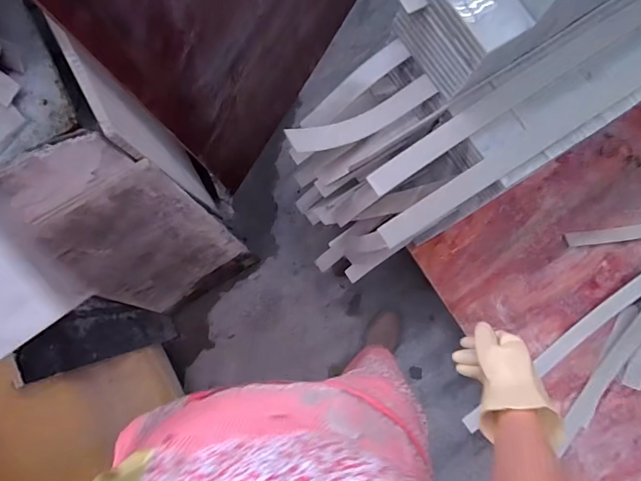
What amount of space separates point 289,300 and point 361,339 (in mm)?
238

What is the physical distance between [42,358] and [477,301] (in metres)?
0.911

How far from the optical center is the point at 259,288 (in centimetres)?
117.5

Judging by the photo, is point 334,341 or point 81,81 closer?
point 81,81

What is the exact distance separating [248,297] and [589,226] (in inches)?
36.19

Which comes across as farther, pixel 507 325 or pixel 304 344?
pixel 304 344

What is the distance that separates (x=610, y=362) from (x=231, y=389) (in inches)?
39.30

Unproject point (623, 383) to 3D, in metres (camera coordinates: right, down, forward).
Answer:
(0.738, 0.348, 0.991)

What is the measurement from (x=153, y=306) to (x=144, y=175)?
477mm

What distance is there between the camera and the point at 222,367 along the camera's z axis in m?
1.136

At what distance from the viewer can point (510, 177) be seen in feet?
2.024

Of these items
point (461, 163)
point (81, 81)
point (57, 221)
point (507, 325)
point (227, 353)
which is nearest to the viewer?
point (81, 81)

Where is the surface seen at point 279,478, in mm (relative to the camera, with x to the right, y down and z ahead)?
(-19, 113, 194)

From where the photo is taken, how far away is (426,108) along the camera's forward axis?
0.674 metres

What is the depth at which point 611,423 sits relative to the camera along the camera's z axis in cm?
100.8

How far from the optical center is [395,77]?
68.2 cm

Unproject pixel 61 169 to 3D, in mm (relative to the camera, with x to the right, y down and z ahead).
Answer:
(-354, -96, 555)

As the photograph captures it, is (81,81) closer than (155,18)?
Yes

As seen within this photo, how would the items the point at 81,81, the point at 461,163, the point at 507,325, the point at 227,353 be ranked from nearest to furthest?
the point at 81,81 → the point at 461,163 → the point at 507,325 → the point at 227,353

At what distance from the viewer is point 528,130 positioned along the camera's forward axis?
622 millimetres

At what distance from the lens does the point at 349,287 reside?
1206 millimetres

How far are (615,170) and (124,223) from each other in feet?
3.819

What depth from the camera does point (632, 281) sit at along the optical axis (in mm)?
1005
